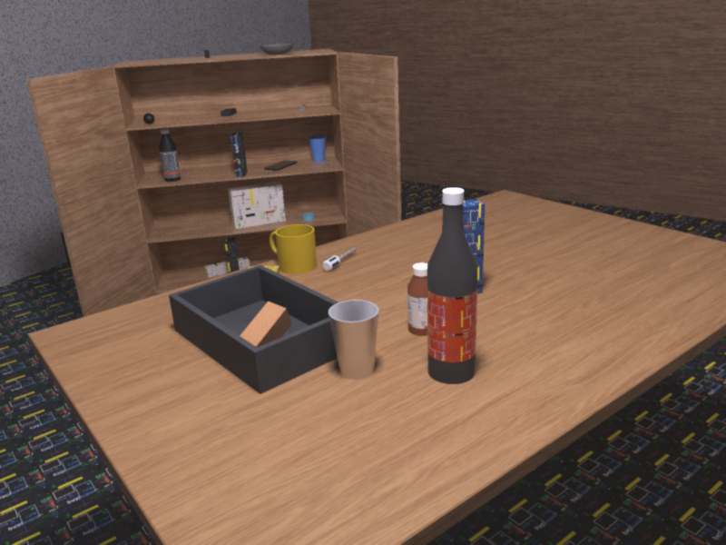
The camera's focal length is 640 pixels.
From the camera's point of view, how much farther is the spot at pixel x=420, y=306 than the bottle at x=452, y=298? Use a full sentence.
Along the optical axis, the spot at pixel x=420, y=306 lies beyond the bottle at x=452, y=298 by 0.183 metres.
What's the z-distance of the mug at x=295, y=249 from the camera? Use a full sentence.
Looking through the camera, the mug at x=295, y=249 is about 1.411 metres away.
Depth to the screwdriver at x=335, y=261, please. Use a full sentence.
The distance from the camera to the screwdriver at x=335, y=261 is 1.441 metres.
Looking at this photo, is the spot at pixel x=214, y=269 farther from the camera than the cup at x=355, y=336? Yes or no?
yes
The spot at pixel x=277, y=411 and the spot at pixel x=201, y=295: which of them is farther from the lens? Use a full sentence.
Out of the spot at pixel x=277, y=411 and the spot at pixel x=201, y=295, the one further from the camera is the spot at pixel x=201, y=295.
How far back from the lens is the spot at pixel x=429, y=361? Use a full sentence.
The spot at pixel x=429, y=361 has a depth from the camera of 1.009 metres.
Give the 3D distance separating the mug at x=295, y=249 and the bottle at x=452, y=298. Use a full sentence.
Taking depth into account, the mug at x=295, y=249 and the bottle at x=452, y=298 are 0.558 metres apart.
